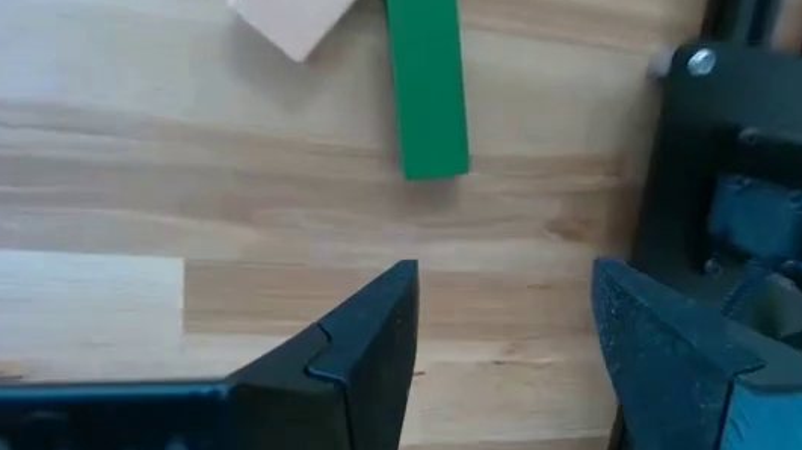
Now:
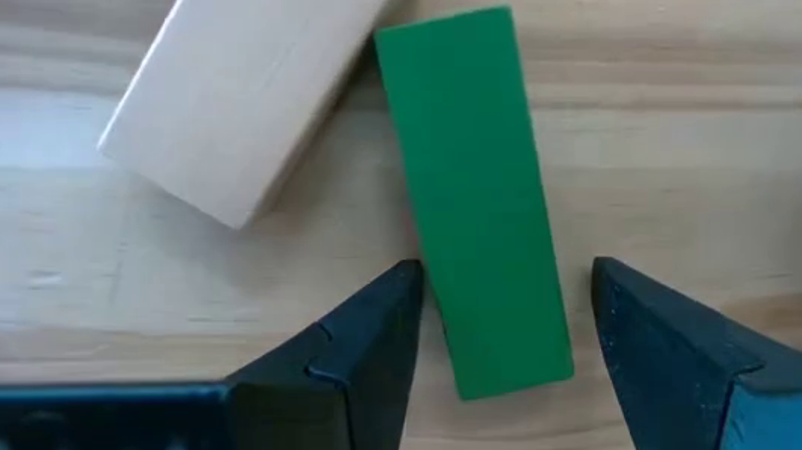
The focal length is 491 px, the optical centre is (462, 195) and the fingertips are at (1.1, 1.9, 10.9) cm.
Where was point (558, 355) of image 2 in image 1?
[461, 159]
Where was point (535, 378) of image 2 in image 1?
[448, 171]
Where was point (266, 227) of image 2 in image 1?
[304, 69]
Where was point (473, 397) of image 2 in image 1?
[413, 178]
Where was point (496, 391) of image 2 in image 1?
[426, 176]
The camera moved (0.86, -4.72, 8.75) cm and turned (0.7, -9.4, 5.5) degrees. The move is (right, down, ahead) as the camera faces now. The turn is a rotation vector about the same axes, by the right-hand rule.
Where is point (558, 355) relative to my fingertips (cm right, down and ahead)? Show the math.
Match in image 1: (461, 159)
Lens distortion: small
Without the rotation = (461, 159) rotated by (-0.7, 9.4, -5.5) degrees = (539, 161)
Shift in y = 161 - 355 = -194 px
Pixels from centre = 161 - 195 = -34 px
Depth = (focal length · move down - pixels from centre · move ahead) / shift = (491 · (-4.72) - (-34) · 8.75) / (-194) = (-2317.52 - (-297.5)) / (-194) = -2020.02 / (-194) = 10.4 cm
Right of the camera = (x - centre x) · depth / focal length = (558 - 462) · 10.4 / 491 = 2.0 cm
Down from the camera = (y - centre y) · depth / focal length = (355 - 195) · 10.4 / 491 = 3.4 cm
Offset = (right, down, depth) - fingertips = (2.0, 3.4, 10.4) - (1.1, 1.9, 10.9) = (0.9, 1.5, -0.5) cm
Would the fingertips close on that exact spot? maybe
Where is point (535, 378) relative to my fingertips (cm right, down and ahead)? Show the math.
Match in image 1: (448, 171)
Lens distortion: small
Without the rotation = (448, 171) rotated by (-0.7, 9.4, -5.5) degrees = (527, 174)
Shift in y = 174 - 378 = -204 px
Pixels from centre = 174 - 195 = -21 px
Depth = (focal length · move down - pixels from centre · move ahead) / shift = (491 · (-4.72) - (-21) · 8.75) / (-204) = (-2317.52 - (-183.75)) / (-204) = -2133.77 / (-204) = 10.5 cm
Right of the camera = (x - centre x) · depth / focal length = (535 - 462) · 10.5 / 491 = 1.6 cm
Down from the camera = (y - centre y) · depth / focal length = (378 - 195) · 10.5 / 491 = 3.9 cm
Offset = (right, down, depth) - fingertips = (1.6, 3.9, 10.5) - (1.1, 1.9, 10.9) = (0.5, 2.0, -0.4) cm
Would the fingertips close on that exact spot? no
